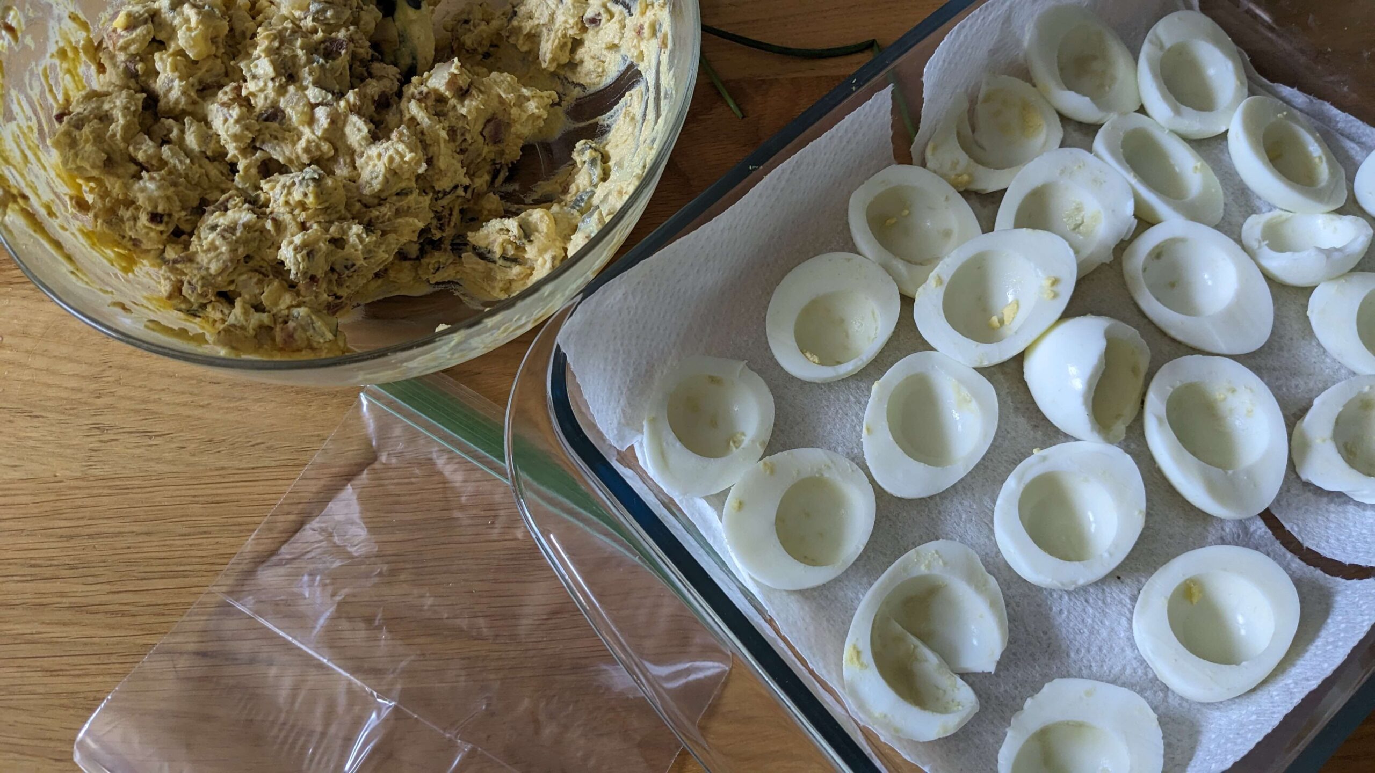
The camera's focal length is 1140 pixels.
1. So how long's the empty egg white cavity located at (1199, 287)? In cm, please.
~5.4 cm.
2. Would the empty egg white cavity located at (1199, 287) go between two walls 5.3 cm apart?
Yes.
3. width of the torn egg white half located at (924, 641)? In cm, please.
~4.2 cm.
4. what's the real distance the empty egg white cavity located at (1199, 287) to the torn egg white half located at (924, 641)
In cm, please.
~15.2 cm.
